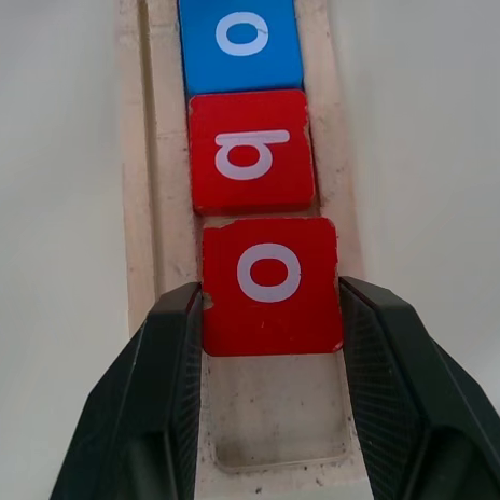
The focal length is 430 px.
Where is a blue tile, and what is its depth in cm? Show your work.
Position in the image: (239, 43)
Edge pixels: (182, 48), (298, 39)
Apparent size = sqrt((298 - 182)^2 + (48 - 39)^2) = 116 px
Physical size: about 3.2 cm
Depth = focal length * physical size / apparent size = 430 * 3.2 / 116 = 11.9 cm
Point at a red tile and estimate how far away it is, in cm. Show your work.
Position in the image: (268, 268)
Edge pixels: (271, 219), (273, 354)
Apparent size = sqrt((273 - 271)^2 + (354 - 219)^2) = 135 px
Physical size: about 3.1 cm
Depth = focal length * physical size / apparent size = 430 * 3.1 / 135 = 9.9 cm
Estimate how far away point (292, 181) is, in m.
0.11
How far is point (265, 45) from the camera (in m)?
0.12
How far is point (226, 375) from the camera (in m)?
0.11
